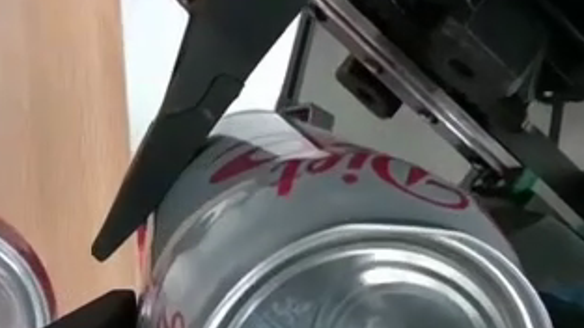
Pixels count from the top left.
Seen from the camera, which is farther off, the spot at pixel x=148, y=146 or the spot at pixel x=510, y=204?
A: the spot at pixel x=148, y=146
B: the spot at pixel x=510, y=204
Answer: B
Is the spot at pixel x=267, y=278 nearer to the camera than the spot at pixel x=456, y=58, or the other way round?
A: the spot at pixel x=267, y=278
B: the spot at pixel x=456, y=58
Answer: A
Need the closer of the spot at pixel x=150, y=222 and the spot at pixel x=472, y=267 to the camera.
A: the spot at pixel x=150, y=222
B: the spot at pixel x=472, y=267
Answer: B
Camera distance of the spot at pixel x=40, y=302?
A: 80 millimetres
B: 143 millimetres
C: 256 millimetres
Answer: B
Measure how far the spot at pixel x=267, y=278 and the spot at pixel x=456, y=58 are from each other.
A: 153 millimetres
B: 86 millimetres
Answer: B
